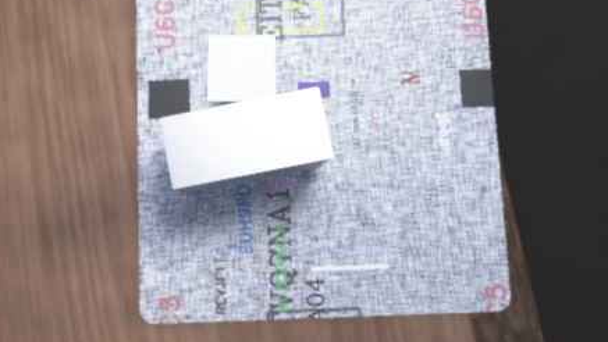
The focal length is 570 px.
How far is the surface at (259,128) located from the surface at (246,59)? 12.9 centimeters
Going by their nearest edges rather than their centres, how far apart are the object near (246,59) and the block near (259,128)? 1.4 centimeters
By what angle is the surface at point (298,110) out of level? 0 deg
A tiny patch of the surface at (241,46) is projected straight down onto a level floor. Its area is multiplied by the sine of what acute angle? 90 deg
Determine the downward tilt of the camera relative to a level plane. 84 deg
